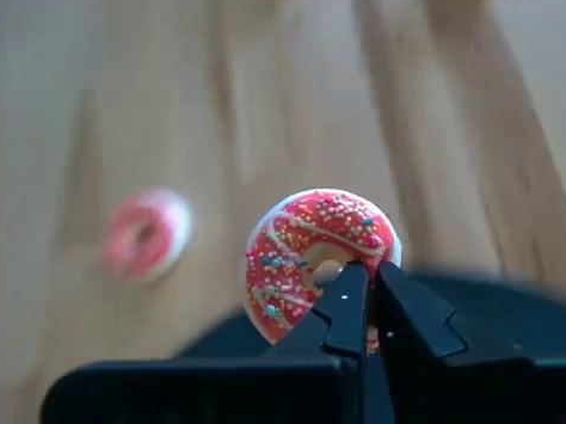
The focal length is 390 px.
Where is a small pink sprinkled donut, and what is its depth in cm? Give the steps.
Pixel: (149, 225)
Edges: (124, 278), (169, 190)
Apparent span = √((169 - 124)² + (278 - 190)²) = 99 px
Physical span ≈ 5.8 cm
Depth = focal length × physical span / apparent span = 390 × 5.8 / 99 = 22.8 cm
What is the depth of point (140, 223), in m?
0.213
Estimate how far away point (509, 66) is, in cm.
22.0
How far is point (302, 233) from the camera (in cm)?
11.0
